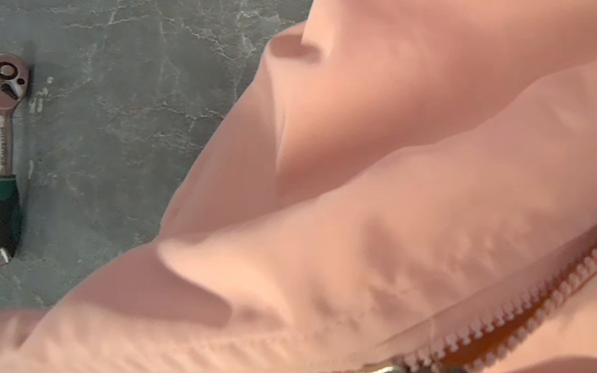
- pixel <87, 145> or pixel <168, 126> farther away: pixel <87, 145>
- dist pixel <145, 178> to pixel <149, 87>: 6.0 cm
- lens-to-pixel <145, 178> distance: 35.2 cm
- pixel <149, 87> depth estimate: 35.2 cm
- pixel <161, 213> distance from viewpoint: 34.0 cm
- est. distance pixel <161, 213> to pixel <102, 188>: 6.5 cm
- pixel <125, 206> z-depth: 36.5 cm
- depth reading for pixel <102, 188>: 38.1 cm
